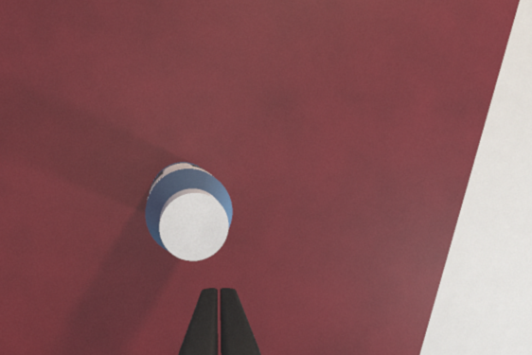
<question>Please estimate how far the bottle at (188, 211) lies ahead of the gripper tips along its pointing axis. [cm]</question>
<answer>3.7 centimeters</answer>
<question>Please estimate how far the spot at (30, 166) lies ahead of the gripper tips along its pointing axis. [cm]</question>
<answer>11.1 centimeters</answer>
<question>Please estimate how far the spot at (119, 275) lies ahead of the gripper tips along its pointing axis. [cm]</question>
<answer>7.8 centimeters</answer>
